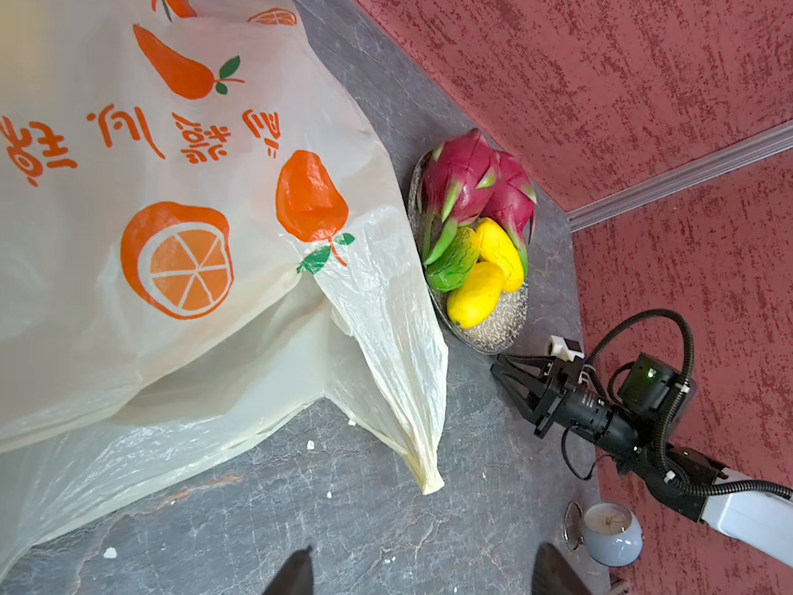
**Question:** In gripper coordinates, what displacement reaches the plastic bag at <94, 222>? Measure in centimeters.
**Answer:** 14 cm to the left, 5 cm up, 11 cm forward

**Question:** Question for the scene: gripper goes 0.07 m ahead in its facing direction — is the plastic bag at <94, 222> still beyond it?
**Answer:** yep

